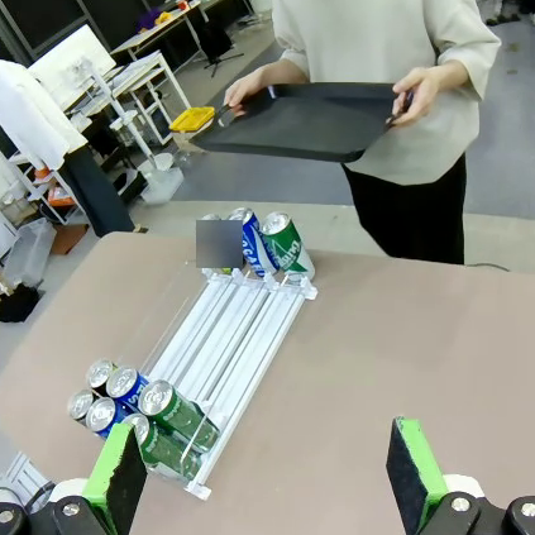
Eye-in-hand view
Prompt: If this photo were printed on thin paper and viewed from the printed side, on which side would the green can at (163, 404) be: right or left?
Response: left

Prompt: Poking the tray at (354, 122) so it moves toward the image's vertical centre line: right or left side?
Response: right

